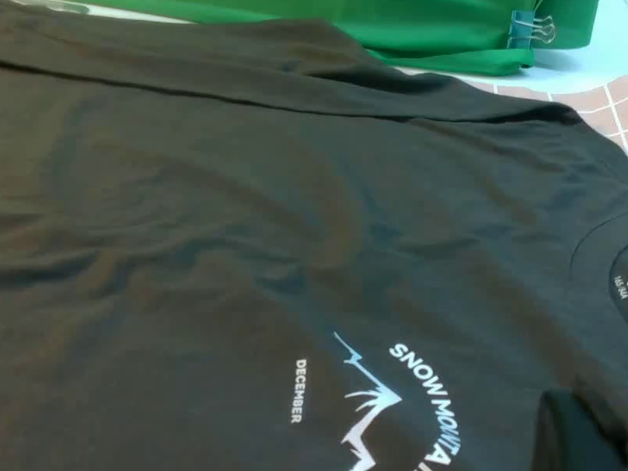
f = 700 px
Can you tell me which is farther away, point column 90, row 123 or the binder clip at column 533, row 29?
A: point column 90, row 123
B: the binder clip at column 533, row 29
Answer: B
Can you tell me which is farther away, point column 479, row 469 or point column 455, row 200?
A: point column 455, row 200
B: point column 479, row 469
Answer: A
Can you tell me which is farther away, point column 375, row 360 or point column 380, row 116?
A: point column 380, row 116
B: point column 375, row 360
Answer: A
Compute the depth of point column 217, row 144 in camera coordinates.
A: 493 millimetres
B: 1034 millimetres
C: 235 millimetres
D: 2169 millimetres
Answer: A
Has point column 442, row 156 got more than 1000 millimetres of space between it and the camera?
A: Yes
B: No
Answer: B
